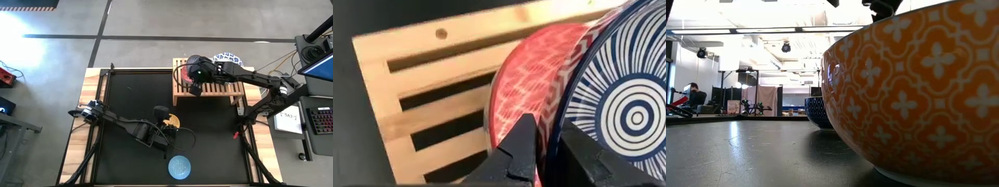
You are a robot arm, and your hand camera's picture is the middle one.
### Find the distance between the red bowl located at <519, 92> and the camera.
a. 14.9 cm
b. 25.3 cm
a

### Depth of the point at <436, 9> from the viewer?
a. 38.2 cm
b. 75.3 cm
a

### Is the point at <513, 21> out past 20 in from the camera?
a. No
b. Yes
a

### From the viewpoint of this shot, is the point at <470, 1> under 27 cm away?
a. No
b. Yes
a

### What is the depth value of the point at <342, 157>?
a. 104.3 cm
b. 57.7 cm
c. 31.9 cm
c

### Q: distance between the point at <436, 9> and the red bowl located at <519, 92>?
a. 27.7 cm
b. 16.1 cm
a

